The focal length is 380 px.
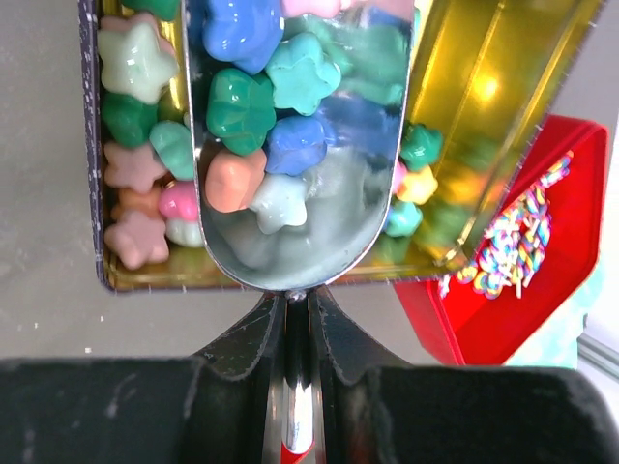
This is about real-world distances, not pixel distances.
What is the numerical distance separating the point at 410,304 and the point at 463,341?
11.9 centimetres

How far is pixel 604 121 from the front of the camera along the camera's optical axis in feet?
1.25

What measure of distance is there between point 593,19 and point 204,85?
146mm

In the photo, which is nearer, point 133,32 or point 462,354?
point 133,32

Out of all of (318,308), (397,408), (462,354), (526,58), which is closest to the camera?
(397,408)

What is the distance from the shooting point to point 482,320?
1.290 feet

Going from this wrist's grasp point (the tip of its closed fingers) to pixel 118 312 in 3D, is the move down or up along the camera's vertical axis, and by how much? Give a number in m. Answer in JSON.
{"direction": "down", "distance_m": 0.022}

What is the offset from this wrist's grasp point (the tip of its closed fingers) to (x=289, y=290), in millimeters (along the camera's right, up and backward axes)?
(-3, 3, 28)

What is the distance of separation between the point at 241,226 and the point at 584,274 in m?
0.39

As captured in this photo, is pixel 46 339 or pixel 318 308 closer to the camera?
pixel 318 308

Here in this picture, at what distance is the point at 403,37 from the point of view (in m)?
0.11

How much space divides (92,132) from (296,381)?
0.09 m

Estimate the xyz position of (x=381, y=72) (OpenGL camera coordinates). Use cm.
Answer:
(2.2, 4.9, -11.3)

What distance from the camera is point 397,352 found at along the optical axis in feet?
1.20

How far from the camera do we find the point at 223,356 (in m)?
0.08

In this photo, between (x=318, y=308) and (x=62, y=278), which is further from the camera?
(x=62, y=278)

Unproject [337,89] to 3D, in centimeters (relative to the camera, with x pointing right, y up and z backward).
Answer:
(0.9, 4.6, -11.9)

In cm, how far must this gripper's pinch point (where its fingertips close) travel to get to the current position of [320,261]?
2.9

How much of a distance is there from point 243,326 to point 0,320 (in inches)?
6.14

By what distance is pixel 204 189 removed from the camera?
0.12m

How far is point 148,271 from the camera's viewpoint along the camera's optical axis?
0.14 m

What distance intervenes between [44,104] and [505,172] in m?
0.20

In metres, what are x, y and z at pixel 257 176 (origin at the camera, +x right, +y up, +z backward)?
(-0.016, 0.019, -0.120)

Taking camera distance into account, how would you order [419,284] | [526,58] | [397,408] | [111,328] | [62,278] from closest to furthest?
[397,408] → [526,58] → [62,278] → [111,328] → [419,284]

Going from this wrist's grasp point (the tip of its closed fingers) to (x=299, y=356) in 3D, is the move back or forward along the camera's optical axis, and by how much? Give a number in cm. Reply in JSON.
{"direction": "back", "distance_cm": 4.0}

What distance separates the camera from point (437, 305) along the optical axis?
262 millimetres

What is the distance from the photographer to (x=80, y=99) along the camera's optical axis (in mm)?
160
